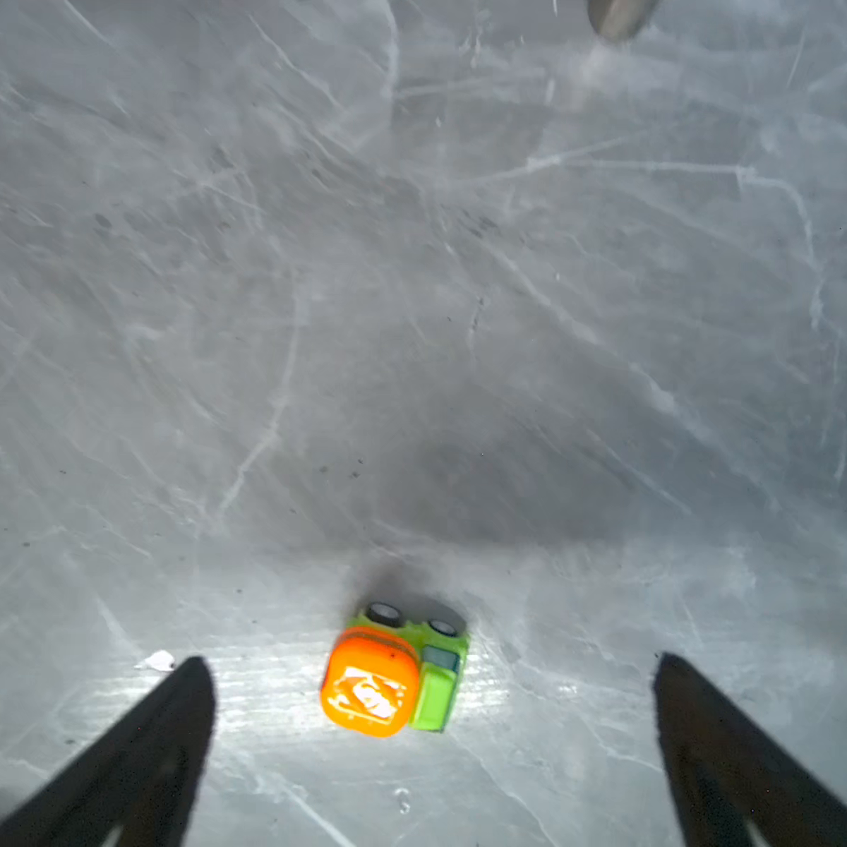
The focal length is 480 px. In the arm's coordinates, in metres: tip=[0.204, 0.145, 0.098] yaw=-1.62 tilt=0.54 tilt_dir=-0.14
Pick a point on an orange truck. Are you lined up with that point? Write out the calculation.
Orange truck: pixel (393, 685)
Spot straight below the gripper: (423, 571)
Gap right in the picture ≈ -0.010 m
Gap up in the picture ≈ -0.025 m
Picture right, in the arm's axes = (cos(yaw), sin(yaw)) = (cos(-1.62), sin(-1.62)) = (-0.049, -0.999)
Picture up, in the arm's axes = (-sin(yaw), cos(yaw)) = (0.999, -0.049)
Move = gap right * picture right + gap up * picture up = -0.010 * (-0.049, -0.999) + (-0.025) * (0.999, -0.049) = (-0.024, 0.011) m
Target = tip + move = (0.204, 0.145) + (-0.024, 0.011) = (0.180, 0.156) m
Length of the move = sqrt((-0.024)^2 + 0.011^2) = 0.026 m
Lined up (within 0.02 m)? 0.026 >= 0.02, so no
